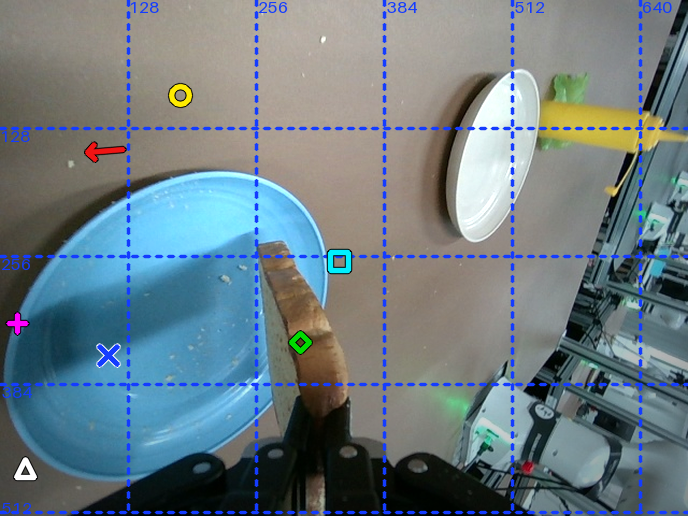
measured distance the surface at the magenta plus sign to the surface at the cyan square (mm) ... 243
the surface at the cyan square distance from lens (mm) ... 380
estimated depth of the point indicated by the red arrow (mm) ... 202
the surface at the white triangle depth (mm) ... 232
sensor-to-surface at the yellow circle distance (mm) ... 226
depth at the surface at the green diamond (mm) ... 149
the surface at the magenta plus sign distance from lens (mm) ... 183
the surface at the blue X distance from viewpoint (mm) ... 237
